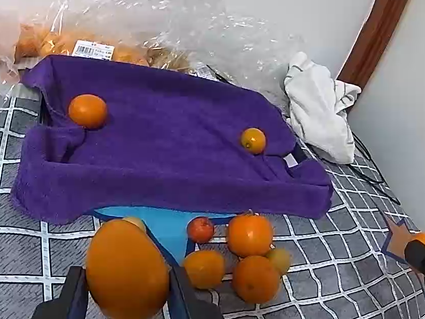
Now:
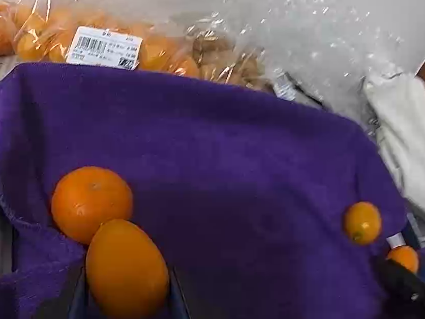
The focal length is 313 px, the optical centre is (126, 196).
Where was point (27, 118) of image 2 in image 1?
[55, 78]
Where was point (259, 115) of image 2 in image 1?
[183, 86]
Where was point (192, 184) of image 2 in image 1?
[139, 114]
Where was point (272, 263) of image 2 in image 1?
[185, 149]
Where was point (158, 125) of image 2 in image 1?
[122, 89]
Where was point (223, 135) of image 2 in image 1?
[161, 97]
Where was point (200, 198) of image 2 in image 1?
[143, 120]
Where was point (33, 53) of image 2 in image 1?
[51, 54]
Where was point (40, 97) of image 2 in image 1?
[60, 71]
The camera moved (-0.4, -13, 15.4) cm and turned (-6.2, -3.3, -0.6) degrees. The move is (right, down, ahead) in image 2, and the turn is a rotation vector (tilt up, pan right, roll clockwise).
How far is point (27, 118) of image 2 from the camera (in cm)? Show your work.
Match in image 1: (55, 78)
Lens distortion: too large to triangulate
Depth by eye ≈ 17.4 cm
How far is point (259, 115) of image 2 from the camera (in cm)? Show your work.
Match in image 1: (183, 86)
Lens distortion: too large to triangulate
Depth by eye ≈ 23.4 cm
